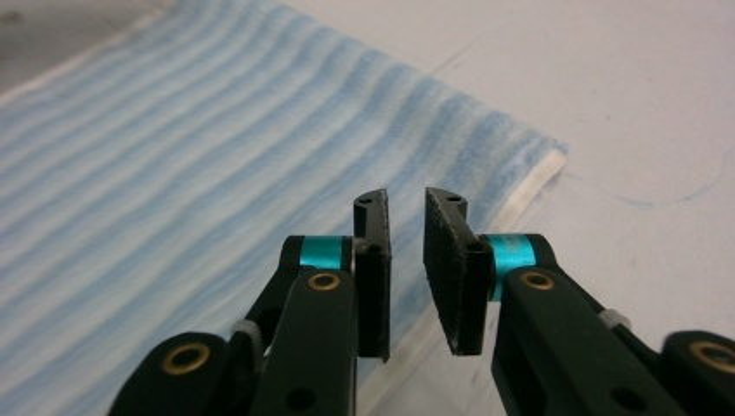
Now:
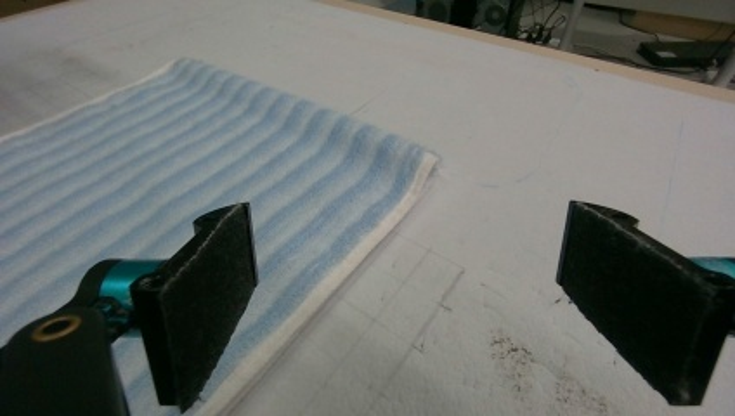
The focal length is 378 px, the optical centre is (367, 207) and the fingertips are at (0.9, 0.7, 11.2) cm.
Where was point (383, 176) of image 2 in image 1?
[478, 167]
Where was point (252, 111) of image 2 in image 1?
[303, 62]
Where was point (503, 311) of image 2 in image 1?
out of view
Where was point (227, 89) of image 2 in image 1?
[272, 24]
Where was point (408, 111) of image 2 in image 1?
[520, 69]
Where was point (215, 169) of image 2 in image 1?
[254, 151]
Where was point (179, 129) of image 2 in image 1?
[212, 87]
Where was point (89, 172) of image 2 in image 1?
[105, 145]
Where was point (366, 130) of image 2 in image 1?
[461, 101]
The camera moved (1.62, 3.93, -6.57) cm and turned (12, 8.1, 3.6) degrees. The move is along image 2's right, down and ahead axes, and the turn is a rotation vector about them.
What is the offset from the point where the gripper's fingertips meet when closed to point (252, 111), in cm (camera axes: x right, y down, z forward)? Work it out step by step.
In image 1: (303, 62)
Lens distortion: small
With the camera's turn undone = (303, 62) rotated by (-12, -8.1, -3.6) degrees = (245, 150)
Parallax in y = 150 - 111 = 39 px
Pixels from centre = 150 - 207 = -57 px
Depth = (focal length * move down - pixels from centre * move ahead) / parallax = (378 * 3.93 - (-57) * (-6.57)) / 39 = (1485.54 - 374.49) / 39 = 1111.05 / 39 = 28.5 cm
Right of the camera = (x - centre x) * depth / focal length = (252 - 367) * 28.5 / 378 = -8.7 cm
Down from the camera = (y - centre y) * depth / focal length = (111 - 207) * 28.5 / 378 = -7.2 cm
Offset = (right, down, depth) - fingertips = (-8.7, -7.2, 28.5) - (0.9, 0.7, 11.2) = (-9.6, -7.9, 17.3) cm
Between the fingers? no
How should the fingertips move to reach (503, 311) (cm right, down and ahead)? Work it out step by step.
In image 1: out of view, so can't triangulate
Estimated depth ~ 16.8 cm
Right of the camera = (x - centre x) * depth / focal length = (503 - 367) * 16.8 / 378 = 6.0 cm
Down from the camera = (y - centre y) * depth / focal length = (311 - 207) * 16.8 / 378 = 4.6 cm
Offset = (right, down, depth) - fingertips = (6.0, 4.6, 16.8) - (0.9, 0.7, 11.2) = (5.1, 3.9, 5.6) cm
Between the fingers? no
